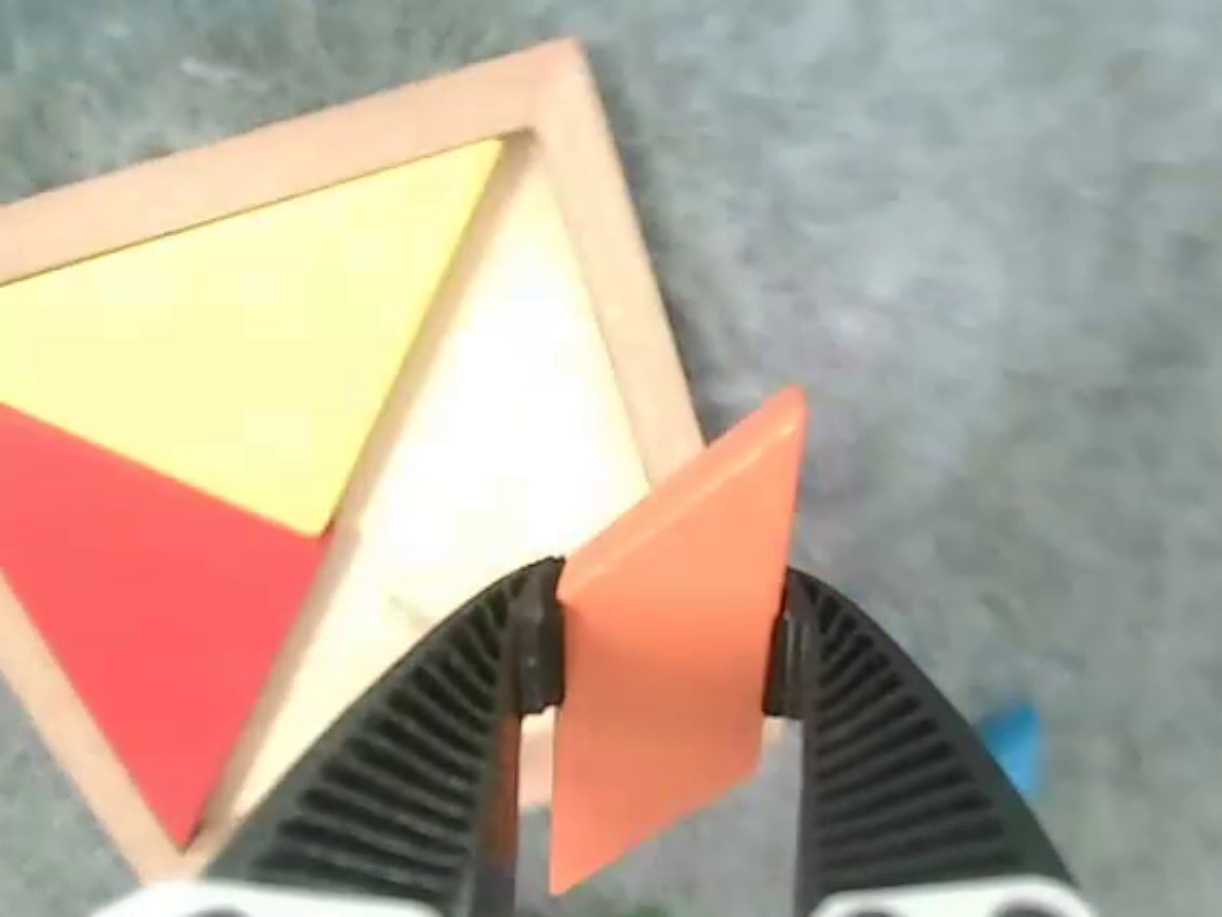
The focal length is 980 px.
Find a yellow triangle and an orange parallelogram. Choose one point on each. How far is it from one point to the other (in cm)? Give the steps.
Yellow triangle: pixel (284, 338), depth ≈ 15.3 cm
Orange parallelogram: pixel (673, 671), depth ≈ 12.6 cm
Difference across the image ≈ 7.6 cm
Depth difference = 15.3 - 12.6 = 2.7 cm
Total distance = √(difference across the image² + depth difference²) = √(7.6² + 2.7²) = 8.1 cm
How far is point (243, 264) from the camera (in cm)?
14.9
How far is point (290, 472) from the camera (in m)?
0.161
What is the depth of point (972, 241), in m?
0.170
